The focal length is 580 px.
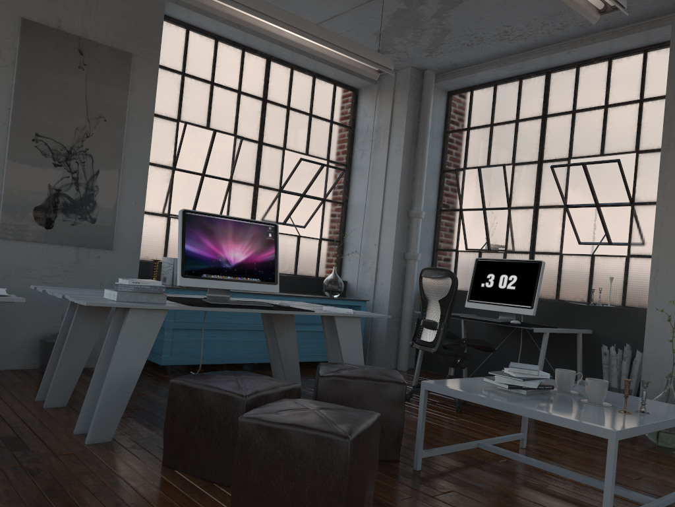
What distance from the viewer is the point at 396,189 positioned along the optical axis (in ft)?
20.7

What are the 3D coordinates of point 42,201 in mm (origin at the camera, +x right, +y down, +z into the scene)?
(-2264, -527, 4484)

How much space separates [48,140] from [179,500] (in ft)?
10.9

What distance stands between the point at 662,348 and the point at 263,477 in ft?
12.0

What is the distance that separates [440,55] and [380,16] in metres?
0.99

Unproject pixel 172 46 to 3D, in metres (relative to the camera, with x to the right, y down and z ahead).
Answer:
(-1.54, -2.08, 5.44)

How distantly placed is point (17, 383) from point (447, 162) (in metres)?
4.79

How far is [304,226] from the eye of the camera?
692 centimetres

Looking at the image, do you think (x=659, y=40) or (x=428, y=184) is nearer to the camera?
(x=659, y=40)

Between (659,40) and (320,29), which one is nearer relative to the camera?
(320,29)

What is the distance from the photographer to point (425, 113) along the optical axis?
6323 mm

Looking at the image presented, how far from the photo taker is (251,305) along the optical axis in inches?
142

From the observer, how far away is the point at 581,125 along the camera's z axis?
548cm

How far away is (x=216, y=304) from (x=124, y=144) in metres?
2.16

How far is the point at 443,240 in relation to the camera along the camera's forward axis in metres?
6.61

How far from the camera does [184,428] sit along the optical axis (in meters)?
2.57

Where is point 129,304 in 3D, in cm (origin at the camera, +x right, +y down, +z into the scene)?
(-104, 17, 293)

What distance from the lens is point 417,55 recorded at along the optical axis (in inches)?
235

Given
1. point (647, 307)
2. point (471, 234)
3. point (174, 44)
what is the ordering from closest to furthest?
1. point (647, 307)
2. point (174, 44)
3. point (471, 234)

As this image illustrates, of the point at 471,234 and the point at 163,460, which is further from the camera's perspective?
the point at 471,234

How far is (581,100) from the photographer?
5497mm

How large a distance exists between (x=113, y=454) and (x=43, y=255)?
7.77ft

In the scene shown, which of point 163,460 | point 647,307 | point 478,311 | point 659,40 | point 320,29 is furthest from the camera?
point 478,311
